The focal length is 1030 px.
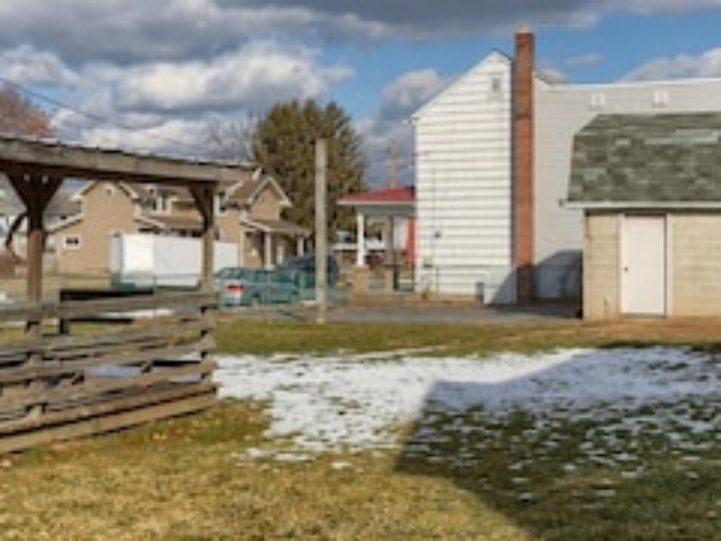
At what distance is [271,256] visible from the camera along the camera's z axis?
53.6 meters

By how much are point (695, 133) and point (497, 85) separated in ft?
23.6

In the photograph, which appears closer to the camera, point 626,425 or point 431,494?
point 431,494

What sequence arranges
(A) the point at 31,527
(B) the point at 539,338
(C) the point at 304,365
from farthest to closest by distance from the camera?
(B) the point at 539,338 → (C) the point at 304,365 → (A) the point at 31,527

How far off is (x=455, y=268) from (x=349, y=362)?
13955 mm

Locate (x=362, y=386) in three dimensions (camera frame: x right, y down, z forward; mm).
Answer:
(69, 1516, 13874)

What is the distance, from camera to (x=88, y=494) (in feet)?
28.1

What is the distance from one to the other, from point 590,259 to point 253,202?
32694 mm

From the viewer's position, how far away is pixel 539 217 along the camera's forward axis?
2898 centimetres

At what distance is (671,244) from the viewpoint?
2243 centimetres

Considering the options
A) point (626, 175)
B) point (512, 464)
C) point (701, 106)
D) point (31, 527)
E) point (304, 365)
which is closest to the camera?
point (31, 527)

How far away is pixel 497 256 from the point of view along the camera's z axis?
29.6 meters

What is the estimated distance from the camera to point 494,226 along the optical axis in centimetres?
2970

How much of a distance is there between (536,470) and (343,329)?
14.3 m

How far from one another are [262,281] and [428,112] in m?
7.57

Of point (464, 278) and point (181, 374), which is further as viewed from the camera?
point (464, 278)

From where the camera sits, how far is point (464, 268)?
99.0ft

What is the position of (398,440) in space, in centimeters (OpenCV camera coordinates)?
(40, 164, 1019)

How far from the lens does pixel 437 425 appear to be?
35.7 feet

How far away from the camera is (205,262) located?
13.2 m

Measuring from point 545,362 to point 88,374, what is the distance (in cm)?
695

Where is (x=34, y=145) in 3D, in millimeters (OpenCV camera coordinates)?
(-3151, -1245, 10391)

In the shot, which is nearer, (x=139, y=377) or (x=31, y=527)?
(x=31, y=527)
